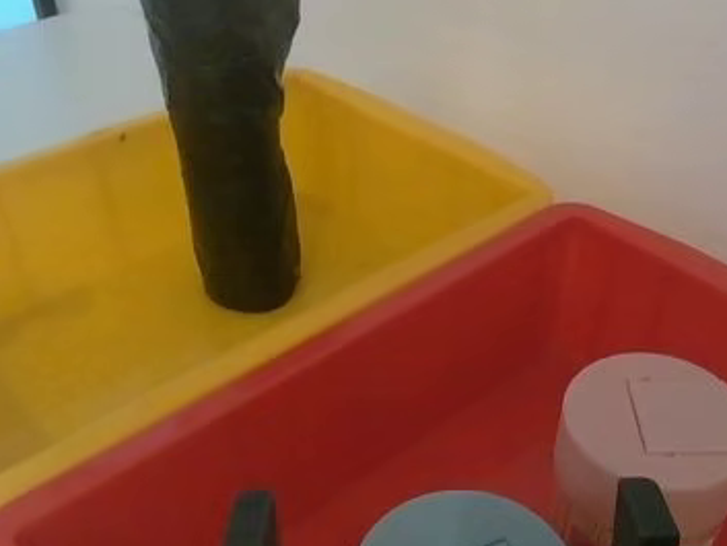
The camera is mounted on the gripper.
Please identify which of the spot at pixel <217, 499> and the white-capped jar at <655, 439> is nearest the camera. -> Looks like the white-capped jar at <655, 439>.
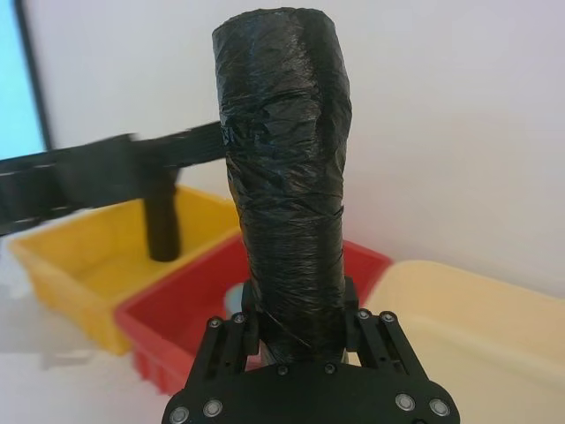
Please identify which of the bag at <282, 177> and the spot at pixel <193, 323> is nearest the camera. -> Looks like the bag at <282, 177>.
